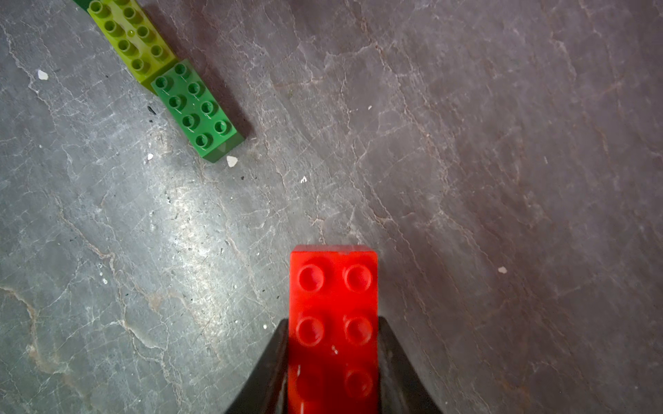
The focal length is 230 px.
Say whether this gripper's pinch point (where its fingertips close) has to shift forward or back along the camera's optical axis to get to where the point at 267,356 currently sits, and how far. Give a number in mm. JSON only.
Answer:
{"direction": "back", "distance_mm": 23}

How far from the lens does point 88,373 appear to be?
0.175 m

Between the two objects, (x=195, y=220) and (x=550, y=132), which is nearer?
(x=195, y=220)

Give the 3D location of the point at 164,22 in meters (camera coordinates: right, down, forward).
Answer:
(-0.134, -0.138, 0.191)

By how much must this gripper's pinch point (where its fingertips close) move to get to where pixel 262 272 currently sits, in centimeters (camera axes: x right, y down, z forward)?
(-5.3, 0.1, 9.1)

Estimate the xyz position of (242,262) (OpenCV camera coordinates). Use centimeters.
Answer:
(-6.8, 4.5, 18.5)

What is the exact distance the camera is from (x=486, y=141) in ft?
0.662

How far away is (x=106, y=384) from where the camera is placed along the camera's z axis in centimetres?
17.5

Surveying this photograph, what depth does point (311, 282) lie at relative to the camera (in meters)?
0.081

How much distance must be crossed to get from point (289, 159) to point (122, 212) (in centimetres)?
13.6

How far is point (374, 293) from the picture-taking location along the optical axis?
0.269 feet

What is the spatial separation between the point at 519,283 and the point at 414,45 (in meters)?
0.211

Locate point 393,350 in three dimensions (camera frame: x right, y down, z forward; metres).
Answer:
(0.020, 0.043, 0.073)

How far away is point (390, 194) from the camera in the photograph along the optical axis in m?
0.195

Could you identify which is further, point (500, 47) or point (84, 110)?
point (500, 47)

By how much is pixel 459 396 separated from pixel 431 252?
0.112m

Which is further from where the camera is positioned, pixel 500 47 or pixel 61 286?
pixel 500 47

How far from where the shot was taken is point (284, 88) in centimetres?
19.3

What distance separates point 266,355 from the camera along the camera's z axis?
0.237 feet

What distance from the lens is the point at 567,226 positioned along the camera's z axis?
0.664 ft

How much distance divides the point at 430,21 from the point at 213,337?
306 mm

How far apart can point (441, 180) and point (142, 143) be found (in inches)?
9.68

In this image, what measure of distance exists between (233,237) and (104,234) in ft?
0.322

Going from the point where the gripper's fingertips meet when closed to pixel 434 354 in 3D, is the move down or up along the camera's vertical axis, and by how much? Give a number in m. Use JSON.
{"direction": "down", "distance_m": 0.066}

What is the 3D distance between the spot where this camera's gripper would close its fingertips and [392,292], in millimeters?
111
